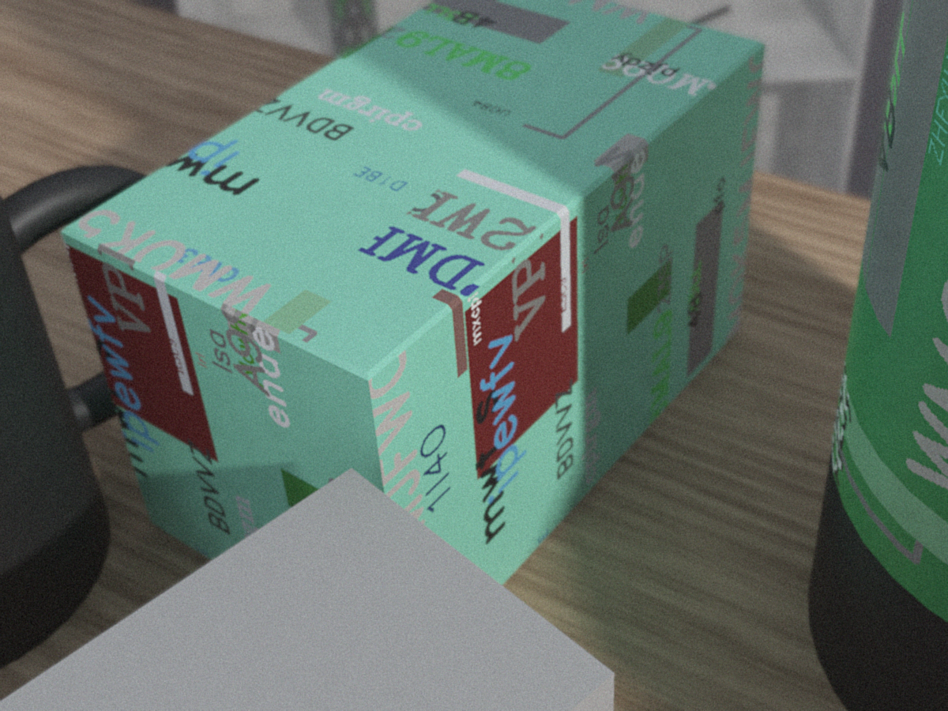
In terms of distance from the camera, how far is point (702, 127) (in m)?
0.259

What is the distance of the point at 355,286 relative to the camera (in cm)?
21.3

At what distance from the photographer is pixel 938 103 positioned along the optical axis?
0.164 metres

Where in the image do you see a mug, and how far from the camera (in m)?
[47,426], 0.243 m

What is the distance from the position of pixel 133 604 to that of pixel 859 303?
15.0 cm

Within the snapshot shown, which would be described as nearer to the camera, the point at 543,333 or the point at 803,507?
the point at 543,333

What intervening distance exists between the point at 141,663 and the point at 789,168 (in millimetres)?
1532

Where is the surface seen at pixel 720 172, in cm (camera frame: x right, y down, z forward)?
(5.0, -3.7, 27.3)

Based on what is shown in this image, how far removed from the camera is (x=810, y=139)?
1552 mm

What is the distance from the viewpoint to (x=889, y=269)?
18.6 cm

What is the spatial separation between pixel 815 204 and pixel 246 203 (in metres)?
0.179

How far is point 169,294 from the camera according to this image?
21.9 cm

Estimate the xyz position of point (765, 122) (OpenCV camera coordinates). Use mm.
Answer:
(346, -277, 1585)

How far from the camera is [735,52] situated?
26.5 cm

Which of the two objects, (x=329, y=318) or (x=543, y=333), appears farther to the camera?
(x=543, y=333)

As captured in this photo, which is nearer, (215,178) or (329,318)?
(329,318)

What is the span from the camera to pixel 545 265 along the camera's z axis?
22.8 centimetres

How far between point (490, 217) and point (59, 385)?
89 mm
